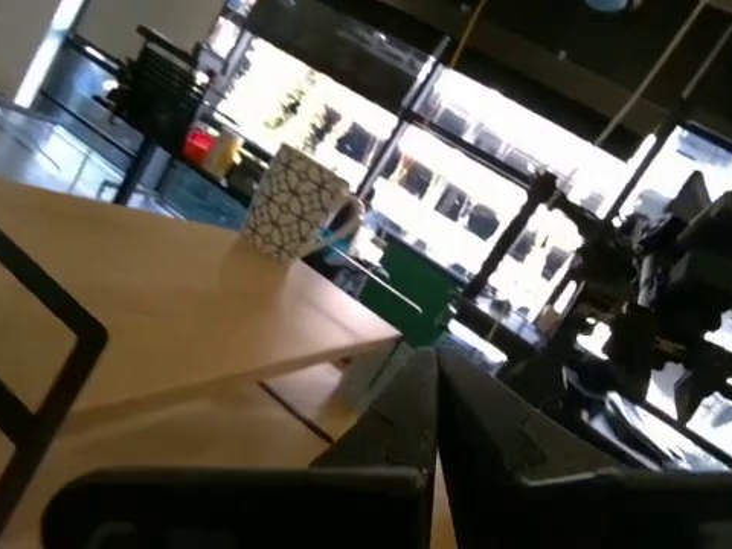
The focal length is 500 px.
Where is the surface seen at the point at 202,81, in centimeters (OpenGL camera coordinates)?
(-75.9, 89.6, -232.3)

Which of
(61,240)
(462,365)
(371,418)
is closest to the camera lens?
(371,418)

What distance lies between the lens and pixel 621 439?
113.0cm

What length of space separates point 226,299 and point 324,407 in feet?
1.075

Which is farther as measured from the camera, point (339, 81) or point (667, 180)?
point (339, 81)

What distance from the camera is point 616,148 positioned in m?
2.910

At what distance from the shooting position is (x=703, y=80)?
2.665 meters

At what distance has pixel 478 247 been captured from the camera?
325.6cm

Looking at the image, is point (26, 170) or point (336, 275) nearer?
point (336, 275)

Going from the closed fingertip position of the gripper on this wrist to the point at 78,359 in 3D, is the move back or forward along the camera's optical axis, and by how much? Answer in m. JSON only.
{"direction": "forward", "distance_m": 0.044}

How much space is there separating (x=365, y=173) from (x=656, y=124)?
1.811 m

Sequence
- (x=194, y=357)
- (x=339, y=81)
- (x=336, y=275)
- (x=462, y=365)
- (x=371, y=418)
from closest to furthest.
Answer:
1. (x=371, y=418)
2. (x=462, y=365)
3. (x=194, y=357)
4. (x=336, y=275)
5. (x=339, y=81)

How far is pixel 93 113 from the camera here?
135.43 inches

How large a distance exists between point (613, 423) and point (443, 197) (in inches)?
89.98

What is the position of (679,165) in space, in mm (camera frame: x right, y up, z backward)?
(1833, 638, -2799)

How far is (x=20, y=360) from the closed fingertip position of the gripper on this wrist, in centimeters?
14.9

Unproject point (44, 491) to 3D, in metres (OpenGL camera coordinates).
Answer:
(-0.197, -0.133, -0.306)

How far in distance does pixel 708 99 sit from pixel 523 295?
1509 millimetres

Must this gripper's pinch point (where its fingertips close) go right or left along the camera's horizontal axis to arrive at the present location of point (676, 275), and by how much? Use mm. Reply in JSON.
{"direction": "right", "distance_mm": 265}

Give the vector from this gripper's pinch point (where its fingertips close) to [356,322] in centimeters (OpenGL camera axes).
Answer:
(-2.4, -2.5, -36.2)

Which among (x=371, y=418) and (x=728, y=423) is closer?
(x=371, y=418)

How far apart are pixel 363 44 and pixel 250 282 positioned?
327.1cm

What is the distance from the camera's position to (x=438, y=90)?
126.37 inches

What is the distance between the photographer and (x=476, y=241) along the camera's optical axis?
3.258m

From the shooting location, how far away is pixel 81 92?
3445 mm

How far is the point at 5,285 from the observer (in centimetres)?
20.7

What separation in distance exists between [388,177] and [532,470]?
133.12 inches
